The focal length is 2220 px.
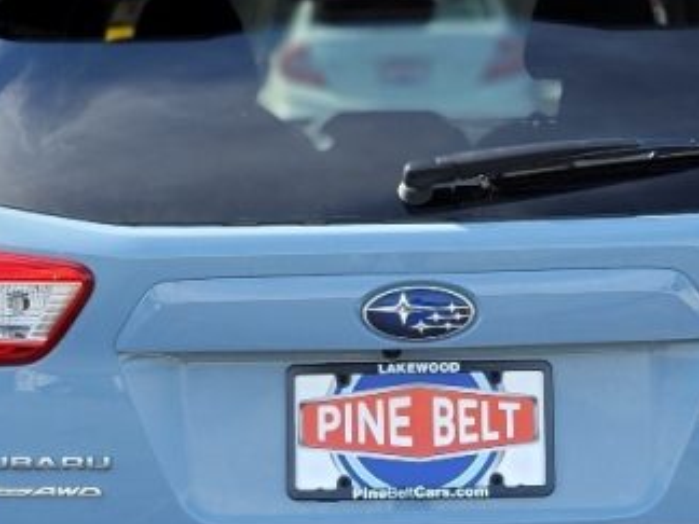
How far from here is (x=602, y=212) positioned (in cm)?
305

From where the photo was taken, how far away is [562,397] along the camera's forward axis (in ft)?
9.82

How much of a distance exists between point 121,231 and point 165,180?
0.13 m

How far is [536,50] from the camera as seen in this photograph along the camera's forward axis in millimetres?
3410

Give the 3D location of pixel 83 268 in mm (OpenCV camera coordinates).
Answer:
(-357, 9, 2989)

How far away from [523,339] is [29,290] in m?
0.67

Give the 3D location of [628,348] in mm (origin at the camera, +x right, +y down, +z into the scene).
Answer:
(378, 117, 3003)

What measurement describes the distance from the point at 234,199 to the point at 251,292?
0.58ft

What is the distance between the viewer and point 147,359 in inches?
118

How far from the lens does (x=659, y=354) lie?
3012 mm

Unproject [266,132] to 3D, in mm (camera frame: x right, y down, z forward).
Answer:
(-119, -184, 3196)

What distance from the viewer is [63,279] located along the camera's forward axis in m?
2.99

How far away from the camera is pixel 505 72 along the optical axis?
8.98 m

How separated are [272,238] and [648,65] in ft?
2.23

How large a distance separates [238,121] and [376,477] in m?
0.57

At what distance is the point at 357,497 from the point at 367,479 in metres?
0.03

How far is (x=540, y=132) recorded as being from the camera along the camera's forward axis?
126 inches

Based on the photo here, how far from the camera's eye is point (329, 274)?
2.96 m
